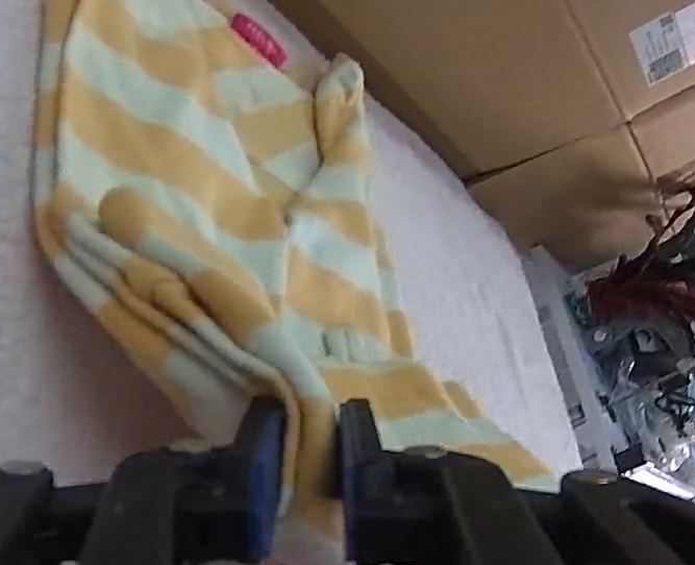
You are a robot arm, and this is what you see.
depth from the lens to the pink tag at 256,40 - 0.400 m
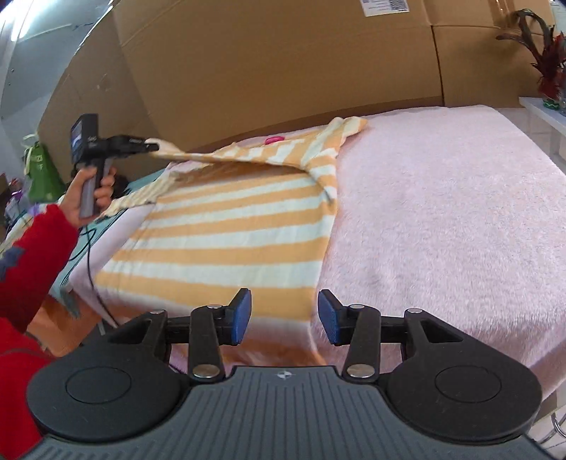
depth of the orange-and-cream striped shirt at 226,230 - 0.279 m
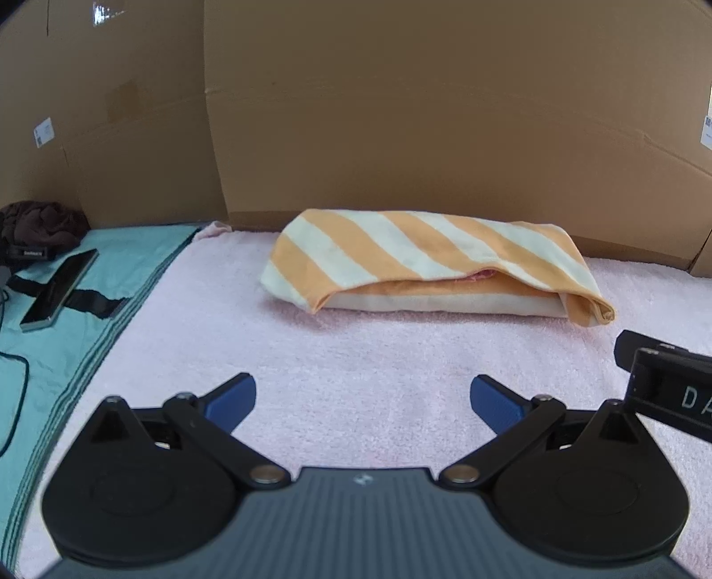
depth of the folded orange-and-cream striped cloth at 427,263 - 0.251 m
